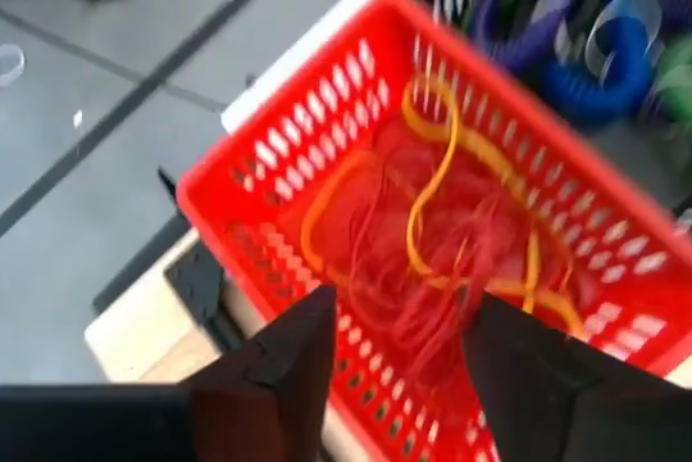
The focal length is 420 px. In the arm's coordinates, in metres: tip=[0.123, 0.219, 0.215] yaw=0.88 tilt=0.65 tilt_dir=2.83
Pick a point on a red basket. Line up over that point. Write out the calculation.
Red basket: pixel (332, 153)
Spot straight below the gripper: (432, 319)
Offset right in the image ≈ -0.041 m
Offset up in the image ≈ 0.076 m
Image right, in the arm's axes = (cos(yaw), sin(yaw)) = (cos(0.88), sin(0.88)) = (0.637, 0.771)
Image up, in the arm's axes = (-sin(yaw), cos(yaw)) = (-0.771, 0.637)
Move = offset right × image right + offset up × image up = -0.041 × (0.637, 0.771) + 0.076 × (-0.771, 0.637) = (-0.085, 0.017) m
Goal = tip + move = (0.123, 0.219) + (-0.085, 0.017) = (0.038, 0.236) m
Length of the move = √((-0.085)² + 0.017²) = 0.087 m
Lined up before moving (within 0.02 m)? 0.087 ≥ 0.02, so no
